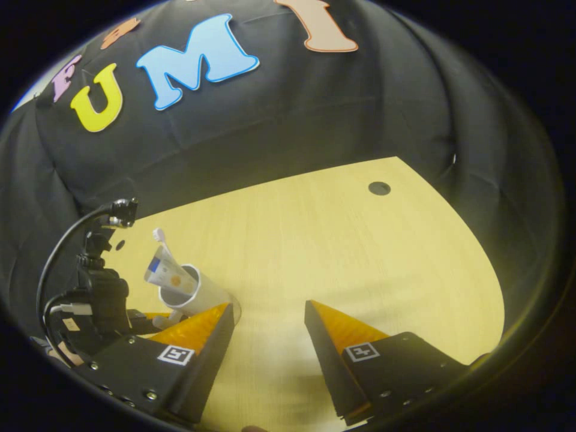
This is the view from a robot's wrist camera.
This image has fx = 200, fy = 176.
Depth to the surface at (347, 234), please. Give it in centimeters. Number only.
35.0
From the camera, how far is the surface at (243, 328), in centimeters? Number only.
24.0
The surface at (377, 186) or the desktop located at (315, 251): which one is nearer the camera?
desktop located at (315, 251)
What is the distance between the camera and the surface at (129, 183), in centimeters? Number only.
54.3
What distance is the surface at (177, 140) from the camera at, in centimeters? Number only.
46.9
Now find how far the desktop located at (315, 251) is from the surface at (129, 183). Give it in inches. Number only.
28.2
